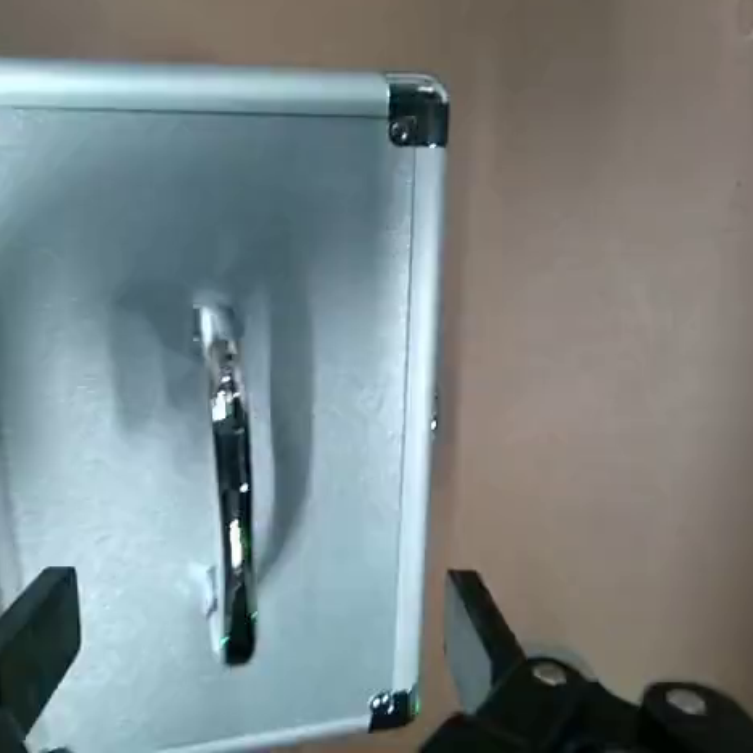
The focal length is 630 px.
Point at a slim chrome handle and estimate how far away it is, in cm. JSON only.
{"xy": [216, 325], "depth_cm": 18.7}
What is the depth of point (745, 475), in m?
0.460
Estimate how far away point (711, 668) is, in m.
0.504
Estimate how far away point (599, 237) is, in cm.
38.7
